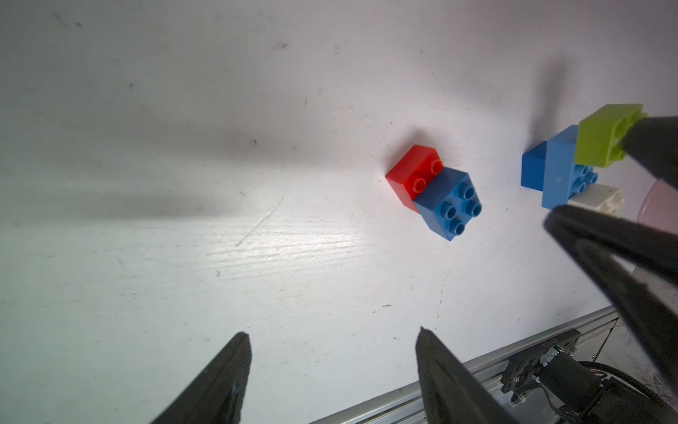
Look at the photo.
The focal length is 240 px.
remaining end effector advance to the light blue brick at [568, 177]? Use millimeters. Around 116 millimeters to go.
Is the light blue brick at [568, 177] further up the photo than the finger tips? Yes.
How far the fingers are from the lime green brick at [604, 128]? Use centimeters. The lime green brick at [604, 128] is 21.7 centimeters away.
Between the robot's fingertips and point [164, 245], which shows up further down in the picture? In the picture, the robot's fingertips appear further down.
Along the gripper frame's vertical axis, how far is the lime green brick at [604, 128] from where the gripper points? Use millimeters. The gripper's vertical error to the lime green brick at [604, 128], expressed in its own frame, is 61 millimeters up.
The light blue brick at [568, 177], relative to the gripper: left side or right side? right
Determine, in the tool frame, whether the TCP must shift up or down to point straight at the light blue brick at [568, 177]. In the end effector's frame, pointing straight at the light blue brick at [568, 177] requires the gripper to move up.
